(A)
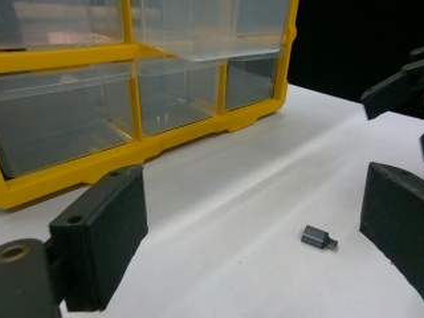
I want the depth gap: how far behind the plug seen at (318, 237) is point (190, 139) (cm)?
13.0 cm
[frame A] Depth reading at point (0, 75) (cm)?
20.4 cm
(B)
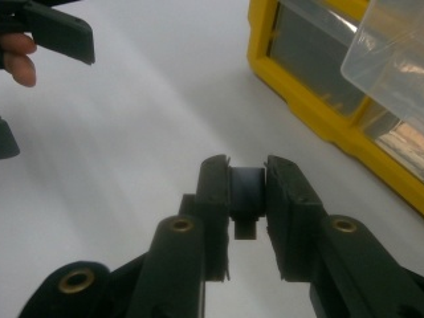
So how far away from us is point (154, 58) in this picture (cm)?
33.7 cm
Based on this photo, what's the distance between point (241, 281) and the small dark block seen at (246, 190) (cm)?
13.4 cm
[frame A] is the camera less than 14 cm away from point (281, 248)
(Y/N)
N
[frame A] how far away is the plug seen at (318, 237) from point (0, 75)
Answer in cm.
25.5 cm
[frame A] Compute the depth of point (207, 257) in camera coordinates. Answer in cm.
20.8 cm
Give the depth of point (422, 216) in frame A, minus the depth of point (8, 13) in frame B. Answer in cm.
-9.7 cm
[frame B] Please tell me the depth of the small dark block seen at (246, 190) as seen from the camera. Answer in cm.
9.2 cm
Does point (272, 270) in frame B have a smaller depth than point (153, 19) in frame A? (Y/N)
Y
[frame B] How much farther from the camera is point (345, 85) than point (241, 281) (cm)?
4.7 cm
